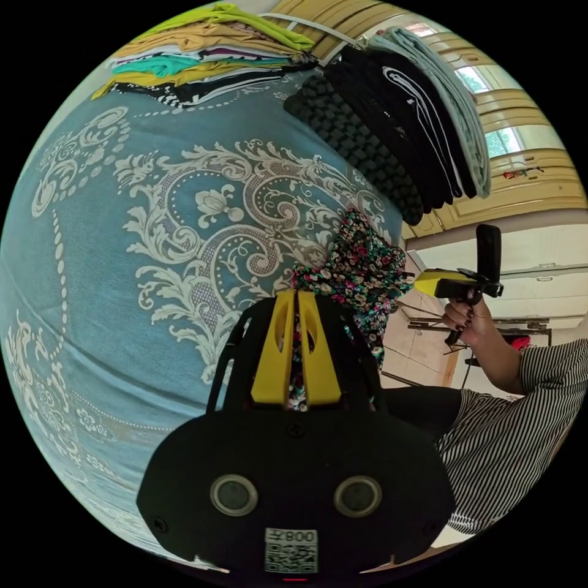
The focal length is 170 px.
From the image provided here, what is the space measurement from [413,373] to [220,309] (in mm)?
2389

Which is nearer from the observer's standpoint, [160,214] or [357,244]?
[160,214]

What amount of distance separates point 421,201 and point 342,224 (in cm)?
27.3

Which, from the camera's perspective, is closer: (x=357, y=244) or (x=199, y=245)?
(x=199, y=245)

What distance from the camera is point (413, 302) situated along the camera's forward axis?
167.4cm

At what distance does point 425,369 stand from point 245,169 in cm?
288.5

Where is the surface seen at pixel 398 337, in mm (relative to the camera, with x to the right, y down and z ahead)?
(1016, 383, 1520)

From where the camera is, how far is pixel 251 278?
22.0 cm

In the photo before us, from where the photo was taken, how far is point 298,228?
9.94 inches

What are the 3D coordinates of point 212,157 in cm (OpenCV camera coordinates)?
(-12.7, -21.3, 18.8)

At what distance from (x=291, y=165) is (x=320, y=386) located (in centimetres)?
32.6

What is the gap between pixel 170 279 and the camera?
0.173 meters

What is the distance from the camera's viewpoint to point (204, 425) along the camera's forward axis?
0.148ft

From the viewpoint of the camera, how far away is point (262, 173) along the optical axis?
0.733 feet

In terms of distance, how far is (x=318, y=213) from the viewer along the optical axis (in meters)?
0.271

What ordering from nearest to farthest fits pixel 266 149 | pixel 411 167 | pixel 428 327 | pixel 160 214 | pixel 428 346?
pixel 160 214 → pixel 266 149 → pixel 411 167 → pixel 428 327 → pixel 428 346

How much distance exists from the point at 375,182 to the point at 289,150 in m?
0.225

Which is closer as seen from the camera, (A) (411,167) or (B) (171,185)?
(B) (171,185)

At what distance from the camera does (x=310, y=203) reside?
264 millimetres

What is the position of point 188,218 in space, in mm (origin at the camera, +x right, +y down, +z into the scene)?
(-138, -102, 180)

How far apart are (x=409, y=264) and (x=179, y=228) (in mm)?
2008

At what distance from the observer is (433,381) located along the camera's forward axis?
2.208 m

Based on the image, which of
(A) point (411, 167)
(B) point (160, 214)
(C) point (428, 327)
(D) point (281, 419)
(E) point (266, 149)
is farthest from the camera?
(C) point (428, 327)
